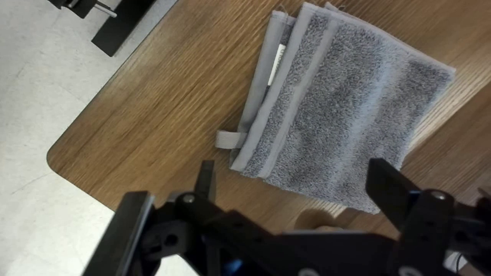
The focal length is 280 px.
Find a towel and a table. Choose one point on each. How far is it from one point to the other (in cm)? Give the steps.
Towel: pixel (341, 107), depth ≈ 29.3 cm
Table: pixel (153, 99), depth ≈ 27.3 cm
Offset in the image plane ≈ 19.0 cm
Depth offset = 29.3 - 27.3 = 2.0 cm
Distance = √(offset in the image plane² + depth offset²) = √(19.0² + 2.0²) = 19.1 cm
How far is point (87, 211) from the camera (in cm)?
103.1
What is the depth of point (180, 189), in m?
0.305
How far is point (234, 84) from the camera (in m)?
0.279
